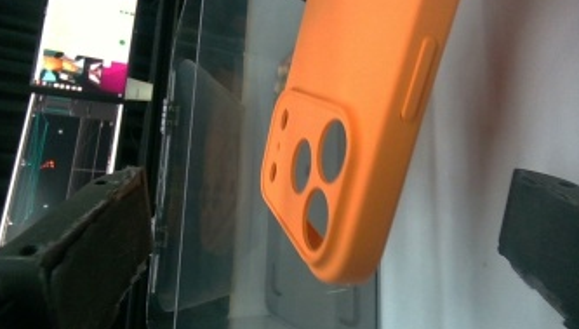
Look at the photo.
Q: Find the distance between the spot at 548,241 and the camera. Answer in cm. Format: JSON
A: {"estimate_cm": 7.3}
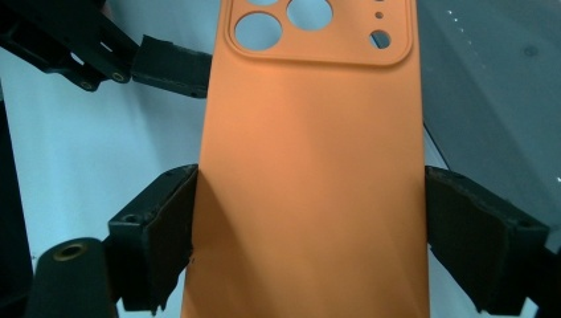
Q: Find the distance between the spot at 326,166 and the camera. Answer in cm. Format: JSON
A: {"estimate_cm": 8.1}
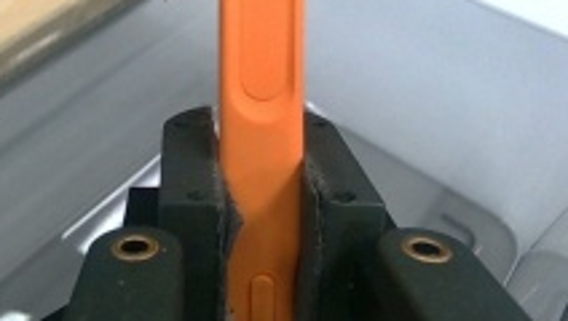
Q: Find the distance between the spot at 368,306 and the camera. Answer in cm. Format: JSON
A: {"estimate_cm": 8.1}
